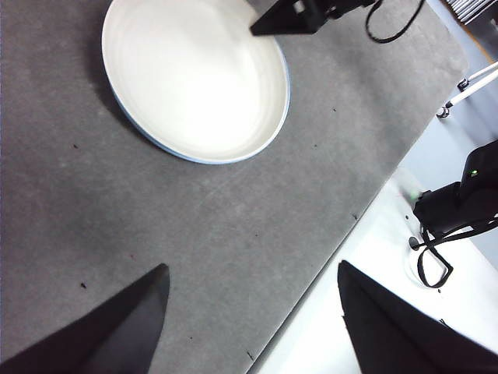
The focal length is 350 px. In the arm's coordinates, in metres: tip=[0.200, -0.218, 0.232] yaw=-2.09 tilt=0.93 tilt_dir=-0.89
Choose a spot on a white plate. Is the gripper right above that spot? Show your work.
White plate: pixel (201, 85)
Spot straight below the gripper: (146, 333)
Gap right in the image ≈ 0.023 m
Gap up in the image ≈ 0.264 m
Image right, in the arm's axes = (cos(yaw), sin(yaw)) = (cos(-2.09), sin(-2.09)) = (-0.496, -0.868)
Image up, in the arm's axes = (-sin(yaw), cos(yaw)) = (0.868, -0.496)
Move = gap right × image right + gap up × image up = 0.023 × (-0.496, -0.868) + 0.264 × (0.868, -0.496) = (0.218, -0.151) m
Target = tip + move = (0.200, -0.218) + (0.218, -0.151) = (0.418, -0.369) m
Length of the move = √(0.218² + (-0.151)²) = 0.265 m
Lined up (within 0.02 m)? 0.265 ≥ 0.02, so no
